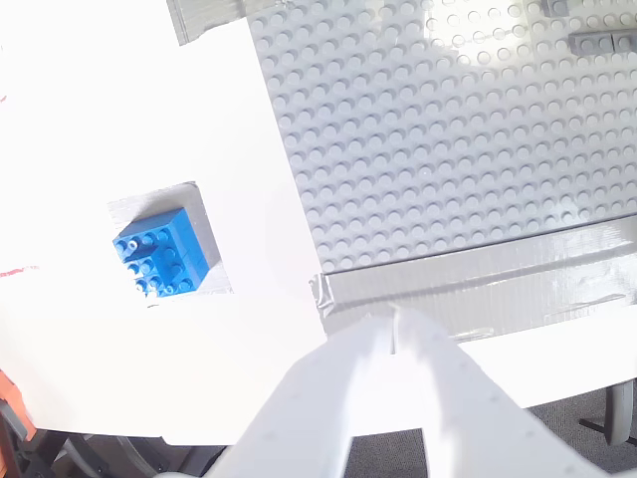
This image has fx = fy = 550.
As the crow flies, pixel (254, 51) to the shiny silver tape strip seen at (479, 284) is 13.6 centimetres.
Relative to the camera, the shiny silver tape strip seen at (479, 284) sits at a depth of 23.1 centimetres.
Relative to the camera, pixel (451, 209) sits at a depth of 22.0 centimetres.
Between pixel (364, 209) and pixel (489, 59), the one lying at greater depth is pixel (364, 209).
